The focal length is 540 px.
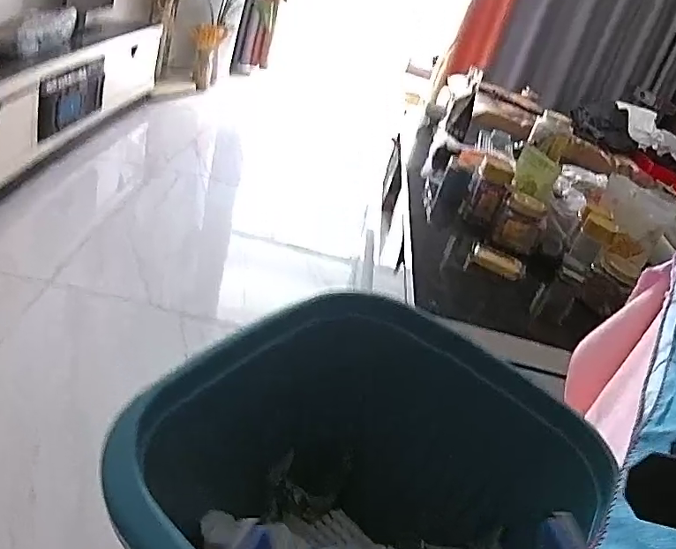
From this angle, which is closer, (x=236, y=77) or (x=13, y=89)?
(x=13, y=89)

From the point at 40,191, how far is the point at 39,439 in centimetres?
108.5

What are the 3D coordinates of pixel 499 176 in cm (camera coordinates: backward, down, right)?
(-107.2, -20.8, 32.1)

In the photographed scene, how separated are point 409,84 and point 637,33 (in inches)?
65.18

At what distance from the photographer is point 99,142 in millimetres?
2105

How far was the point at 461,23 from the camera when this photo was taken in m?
3.225

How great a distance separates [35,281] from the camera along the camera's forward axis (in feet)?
4.192

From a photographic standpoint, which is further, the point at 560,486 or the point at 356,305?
the point at 356,305

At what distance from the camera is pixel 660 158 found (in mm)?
2498

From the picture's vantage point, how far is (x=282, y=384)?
0.296 metres

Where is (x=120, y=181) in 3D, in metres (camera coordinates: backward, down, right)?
(-1.841, -0.361, -0.783)

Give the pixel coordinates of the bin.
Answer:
(191, 425)

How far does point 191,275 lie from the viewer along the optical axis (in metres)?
1.457

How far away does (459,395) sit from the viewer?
0.277m

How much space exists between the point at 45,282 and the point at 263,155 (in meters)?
1.236

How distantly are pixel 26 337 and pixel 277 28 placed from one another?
293.1 cm

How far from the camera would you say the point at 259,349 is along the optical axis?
0.274 meters

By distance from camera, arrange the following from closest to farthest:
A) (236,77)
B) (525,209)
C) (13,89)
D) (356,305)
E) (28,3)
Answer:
1. (356,305)
2. (525,209)
3. (13,89)
4. (28,3)
5. (236,77)
